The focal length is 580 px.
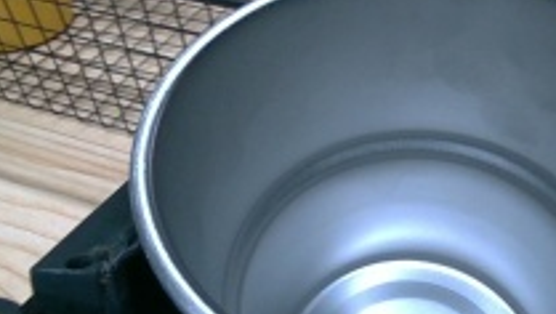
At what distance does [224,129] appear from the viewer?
9.3 cm

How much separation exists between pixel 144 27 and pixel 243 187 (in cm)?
25.1

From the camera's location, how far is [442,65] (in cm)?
10.1

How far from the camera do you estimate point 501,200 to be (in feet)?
0.365

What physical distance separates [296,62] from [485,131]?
0.127 ft

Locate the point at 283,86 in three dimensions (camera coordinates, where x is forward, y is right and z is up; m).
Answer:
(0.099, 0.001, 0.012)

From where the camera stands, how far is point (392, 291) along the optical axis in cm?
12.5

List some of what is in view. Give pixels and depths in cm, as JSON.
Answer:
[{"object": "steel cup", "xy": [450, 214], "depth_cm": 11.9}]

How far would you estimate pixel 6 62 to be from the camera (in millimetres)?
314

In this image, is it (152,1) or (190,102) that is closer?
(190,102)

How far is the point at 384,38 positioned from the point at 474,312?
0.202 ft

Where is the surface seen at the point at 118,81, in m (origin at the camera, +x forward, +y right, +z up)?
(0.295, -0.075, 0.036)

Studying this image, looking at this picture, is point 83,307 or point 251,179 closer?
point 83,307

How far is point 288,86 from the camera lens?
0.325ft

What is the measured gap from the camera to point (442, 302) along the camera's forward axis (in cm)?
12.1

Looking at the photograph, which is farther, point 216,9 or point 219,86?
point 216,9

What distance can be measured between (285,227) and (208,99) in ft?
0.111

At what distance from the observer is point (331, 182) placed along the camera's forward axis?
114 millimetres
